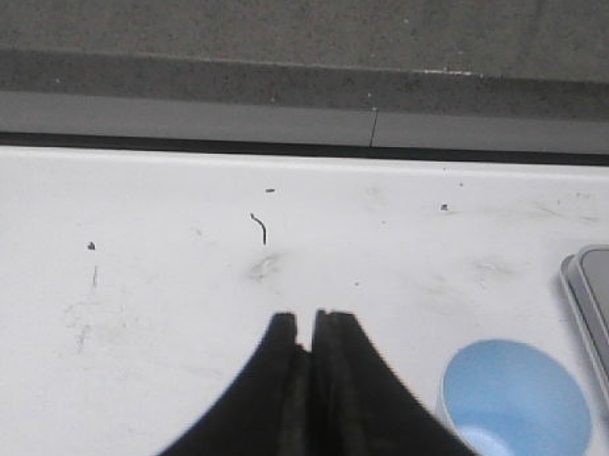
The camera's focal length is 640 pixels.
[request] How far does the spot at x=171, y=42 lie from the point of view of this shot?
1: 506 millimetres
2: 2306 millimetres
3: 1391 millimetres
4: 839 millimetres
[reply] 1
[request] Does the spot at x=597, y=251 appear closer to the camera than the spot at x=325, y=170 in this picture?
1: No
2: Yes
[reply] 2
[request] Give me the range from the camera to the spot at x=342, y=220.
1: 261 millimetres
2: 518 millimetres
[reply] 2
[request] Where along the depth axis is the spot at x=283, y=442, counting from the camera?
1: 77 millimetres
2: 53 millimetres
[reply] 1
